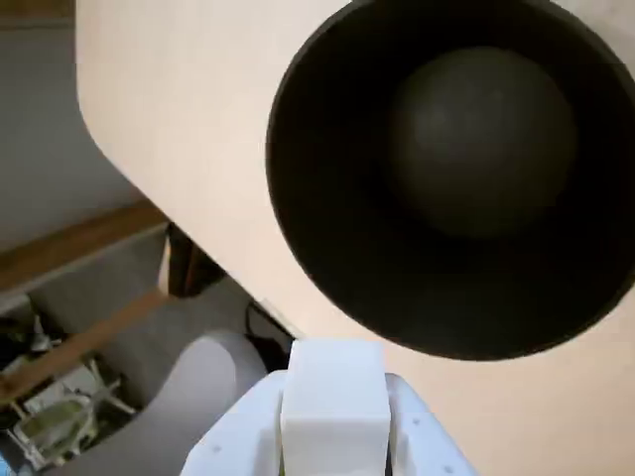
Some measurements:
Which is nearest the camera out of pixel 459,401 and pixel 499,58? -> Pixel 499,58.
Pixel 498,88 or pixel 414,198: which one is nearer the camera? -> Pixel 498,88.
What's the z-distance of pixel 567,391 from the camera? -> Around 19.9cm.
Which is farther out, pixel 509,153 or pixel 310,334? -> Pixel 310,334.
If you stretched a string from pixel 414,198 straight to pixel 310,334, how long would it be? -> Around 15.2cm.
